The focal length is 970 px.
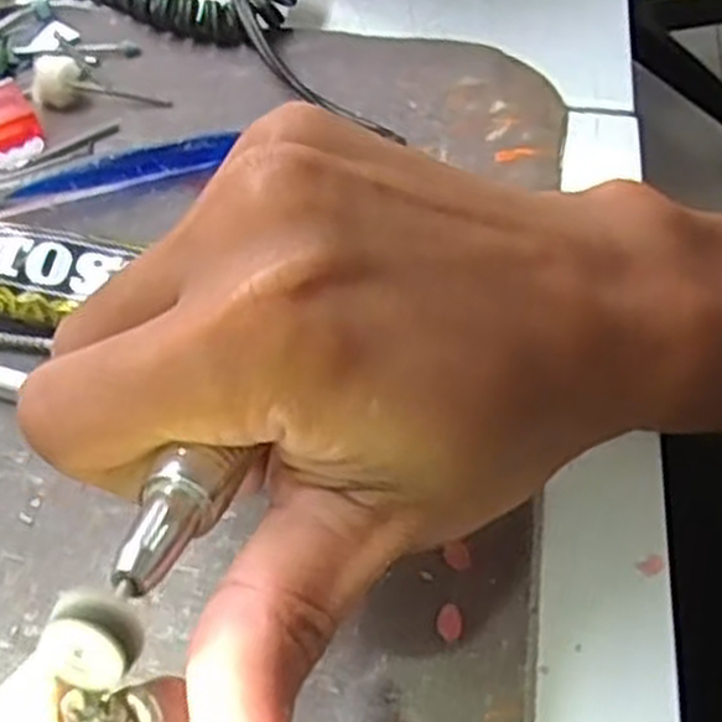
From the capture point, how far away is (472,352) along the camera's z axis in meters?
0.165

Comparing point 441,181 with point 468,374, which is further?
point 441,181

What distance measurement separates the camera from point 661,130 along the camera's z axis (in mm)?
1416

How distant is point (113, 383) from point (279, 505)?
0.034m

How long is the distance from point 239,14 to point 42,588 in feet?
0.662

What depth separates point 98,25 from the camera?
1.125 feet

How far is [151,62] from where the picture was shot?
1.088 ft

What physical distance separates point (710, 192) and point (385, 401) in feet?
4.483

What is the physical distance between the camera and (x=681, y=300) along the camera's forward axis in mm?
204

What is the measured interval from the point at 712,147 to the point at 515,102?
1202 mm

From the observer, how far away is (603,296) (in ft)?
0.627

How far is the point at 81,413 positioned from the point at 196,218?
0.122ft

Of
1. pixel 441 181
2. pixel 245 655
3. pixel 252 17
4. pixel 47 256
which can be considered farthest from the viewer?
pixel 252 17

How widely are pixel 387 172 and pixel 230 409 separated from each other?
0.176 ft

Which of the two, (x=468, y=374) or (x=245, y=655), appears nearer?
(x=245, y=655)

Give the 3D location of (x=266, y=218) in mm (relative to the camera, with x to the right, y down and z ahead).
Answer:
(-15, -23, 154)

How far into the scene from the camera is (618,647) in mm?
205

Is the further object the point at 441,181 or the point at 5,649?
the point at 5,649

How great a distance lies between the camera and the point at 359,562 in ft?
0.515

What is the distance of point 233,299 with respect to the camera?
0.146m

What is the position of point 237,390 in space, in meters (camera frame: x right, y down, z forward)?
(-0.019, 0.004, 0.149)

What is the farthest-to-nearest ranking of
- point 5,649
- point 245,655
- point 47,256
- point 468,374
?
point 47,256, point 5,649, point 468,374, point 245,655

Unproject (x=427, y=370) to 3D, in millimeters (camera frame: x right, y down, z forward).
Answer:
(11, 1, 158)
